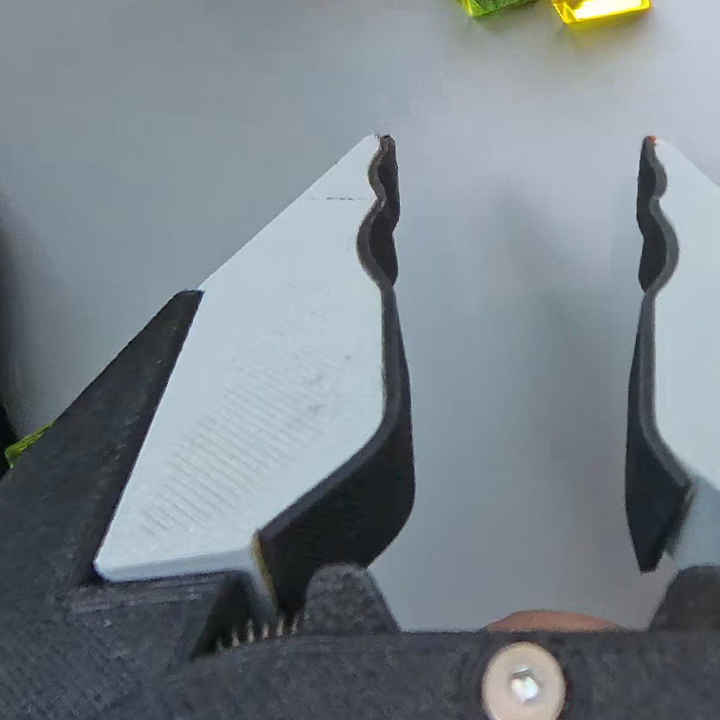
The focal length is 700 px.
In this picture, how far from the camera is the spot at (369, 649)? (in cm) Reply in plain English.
Looking through the camera, the spot at (369, 649) is about 5.9cm away.
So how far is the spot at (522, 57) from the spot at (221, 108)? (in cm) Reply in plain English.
The estimated distance from the spot at (221, 108) to the spot at (522, 57) is 10.1cm.
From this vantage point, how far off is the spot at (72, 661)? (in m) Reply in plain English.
The z-distance from the camera to the spot at (72, 661) is 0.067m.
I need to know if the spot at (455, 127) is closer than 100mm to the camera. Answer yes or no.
No
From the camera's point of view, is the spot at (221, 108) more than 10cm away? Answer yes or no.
Yes
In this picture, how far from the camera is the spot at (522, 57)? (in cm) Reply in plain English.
Seen from the camera, the spot at (522, 57) lies at a depth of 18.1cm.
